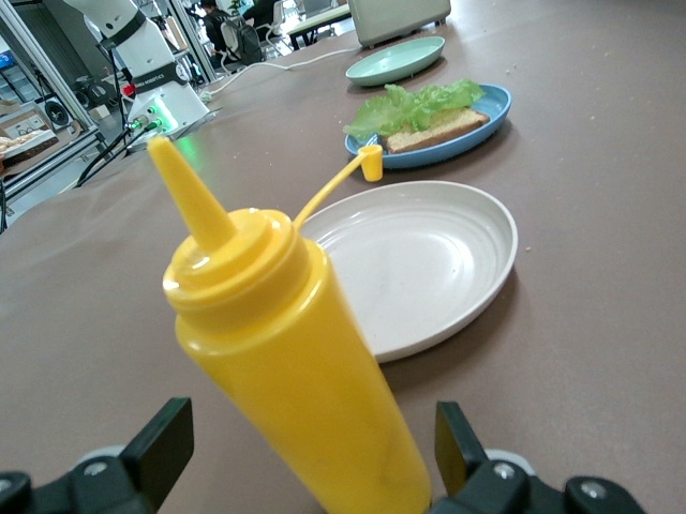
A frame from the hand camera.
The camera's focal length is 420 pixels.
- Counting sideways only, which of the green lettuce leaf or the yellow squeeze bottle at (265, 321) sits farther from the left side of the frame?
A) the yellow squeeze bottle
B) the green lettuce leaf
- B)
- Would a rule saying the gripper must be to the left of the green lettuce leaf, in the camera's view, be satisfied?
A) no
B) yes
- B)
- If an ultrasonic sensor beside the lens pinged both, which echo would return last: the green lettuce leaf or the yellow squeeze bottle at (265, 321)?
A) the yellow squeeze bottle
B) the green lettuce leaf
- B)
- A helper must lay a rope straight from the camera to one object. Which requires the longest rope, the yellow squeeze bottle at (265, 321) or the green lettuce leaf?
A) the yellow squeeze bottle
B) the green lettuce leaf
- B)
